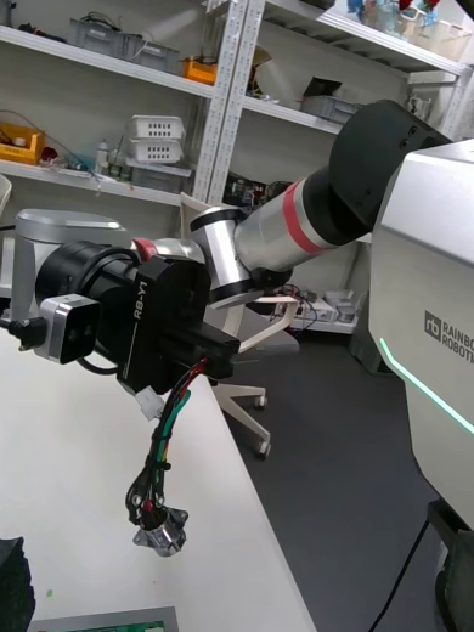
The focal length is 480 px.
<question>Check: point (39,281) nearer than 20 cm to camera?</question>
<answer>no</answer>
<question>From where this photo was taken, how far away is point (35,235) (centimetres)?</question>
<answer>40.1 cm</answer>
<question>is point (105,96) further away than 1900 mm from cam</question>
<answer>yes</answer>
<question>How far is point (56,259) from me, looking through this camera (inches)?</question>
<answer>15.5 in</answer>
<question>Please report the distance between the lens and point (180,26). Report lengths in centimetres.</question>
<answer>283.1 cm</answer>
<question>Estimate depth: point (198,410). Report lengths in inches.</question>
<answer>35.9 in</answer>
